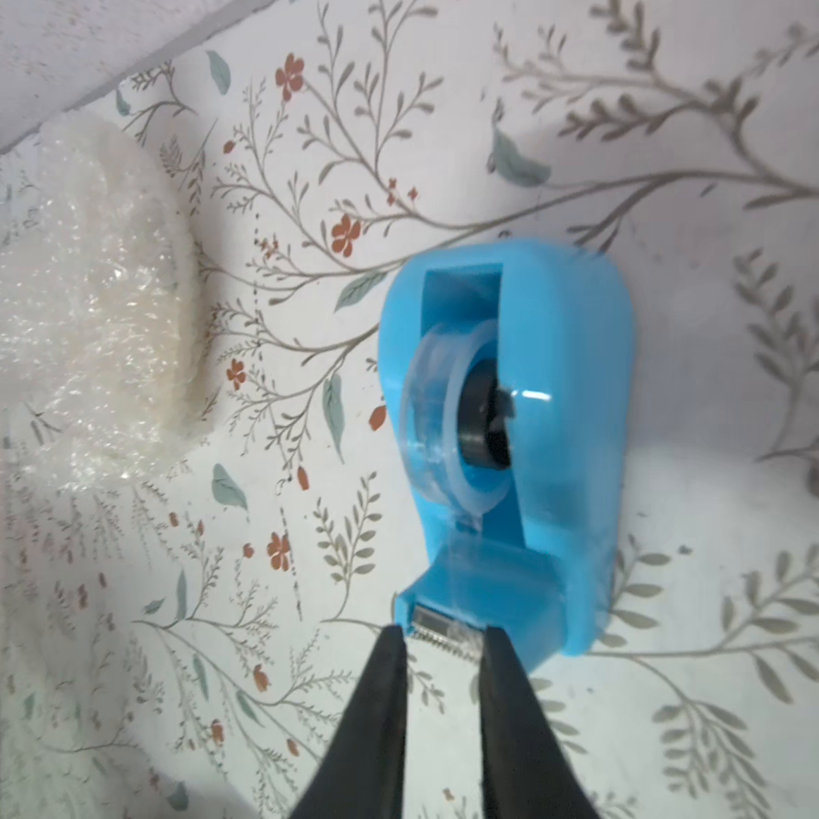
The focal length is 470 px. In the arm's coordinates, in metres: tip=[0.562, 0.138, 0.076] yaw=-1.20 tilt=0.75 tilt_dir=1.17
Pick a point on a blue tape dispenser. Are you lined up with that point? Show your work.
Blue tape dispenser: at (506, 350)
Spot straight below the gripper: (495, 617)
Error right in the image ≈ 0.009 m
Error up in the image ≈ 0.059 m
Image right, in the arm's axes = (cos(yaw), sin(yaw)) = (cos(-1.20), sin(-1.20)) = (0.362, -0.932)
Image up, in the arm's axes = (-sin(yaw), cos(yaw)) = (0.932, 0.362)
Move = error right × image right + error up × image up = 0.009 × (0.362, -0.932) + 0.059 × (0.932, 0.362) = (0.058, 0.013) m
Target = tip + move = (0.562, 0.138) + (0.058, 0.013) = (0.620, 0.151) m
Length of the move = √(0.058² + 0.013²) = 0.059 m
Lined up (within 0.02 m)? 0.059 ≥ 0.02, so no
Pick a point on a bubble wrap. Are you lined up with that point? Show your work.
Bubble wrap: at (78, 329)
Spot straight below the gripper: (495, 617)
Error right in the image ≈ -0.213 m
Error up in the image ≈ 0.079 m
Image right, in the arm's axes = (cos(yaw), sin(yaw)) = (cos(-1.20), sin(-1.20)) = (0.362, -0.932)
Image up, in the arm's axes = (-sin(yaw), cos(yaw)) = (0.932, 0.362)
Move = error right × image right + error up × image up = -0.213 × (0.362, -0.932) + 0.079 × (0.932, 0.362) = (-0.003, 0.227) m
Target = tip + move = (0.562, 0.138) + (-0.003, 0.227) = (0.559, 0.365) m
Length of the move = √((-0.003)² + 0.227²) = 0.227 m
Lined up (within 0.02 m)? 0.227 ≥ 0.02, so no
